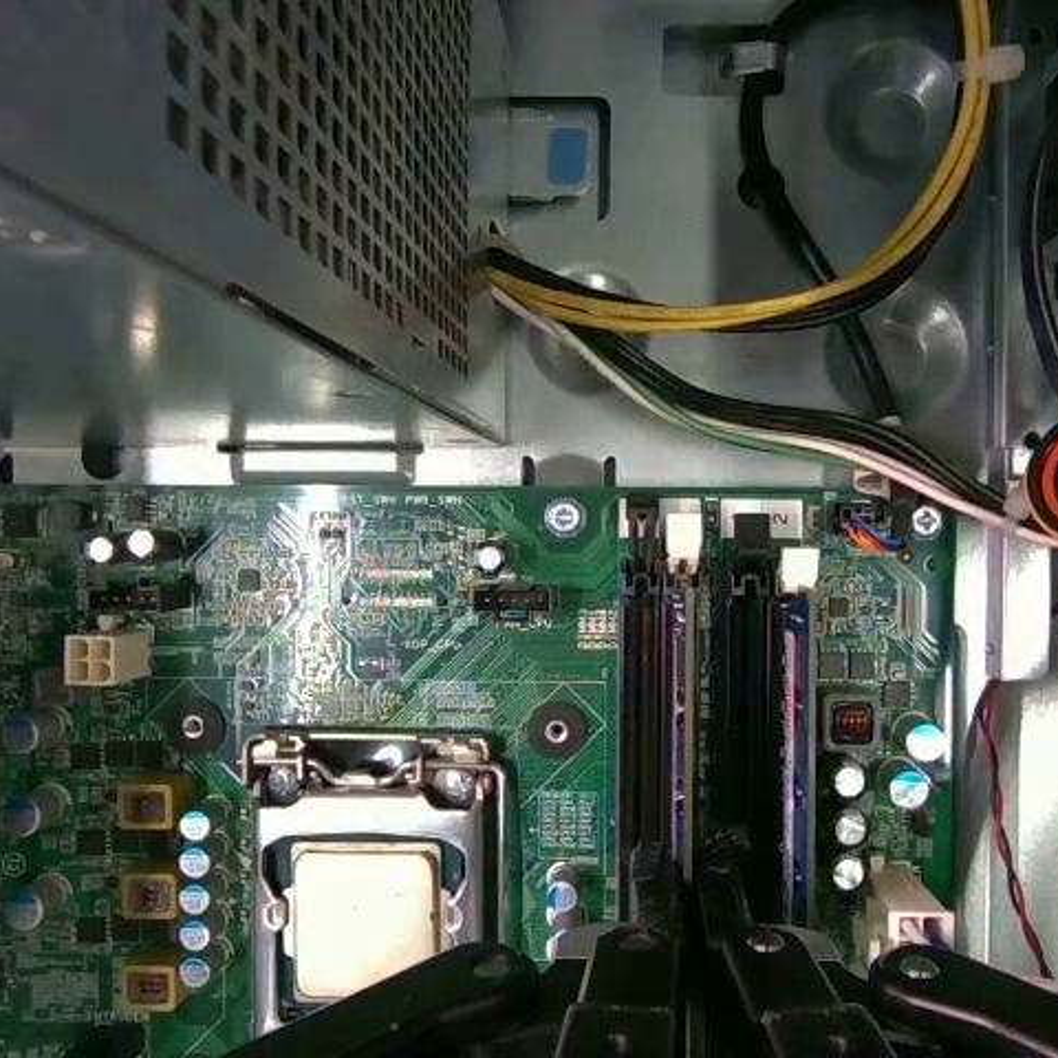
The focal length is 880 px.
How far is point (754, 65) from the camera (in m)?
0.18
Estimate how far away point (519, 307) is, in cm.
16.6
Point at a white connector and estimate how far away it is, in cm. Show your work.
Position in the image: (115, 655)
Edges: (108, 629), (108, 686)
Apparent span = 686 - 629 = 57 px
Real span ≈ 1.1 cm
Depth = focal length · real span / apparent span = 880 · 1.1 / 57 = 17.0 cm
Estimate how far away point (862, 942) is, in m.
0.16
